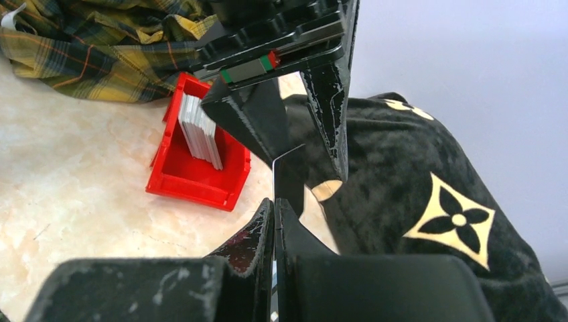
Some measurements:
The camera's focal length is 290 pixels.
(1) Say the depth of the surface at column 313, row 17.
Solution: 124 millimeters
(2) Say the depth of the surface at column 387, row 66.
Solution: 701 millimeters
(3) Along the viewing direction, how far away is the surface at column 88, row 189?
Solution: 349 millimeters
(4) Could you estimate how far the surface at column 506, row 166 is from the camera?
Solution: 666 millimeters
(5) Depth of the surface at column 425, row 160 minus depth of the surface at column 422, row 306?
Solution: 439 millimeters
(6) The surface at column 1, row 204 — depth?
Solution: 297 millimeters
(7) The surface at column 1, row 204 to the surface at column 313, row 17, how far?
Solution: 367 millimeters
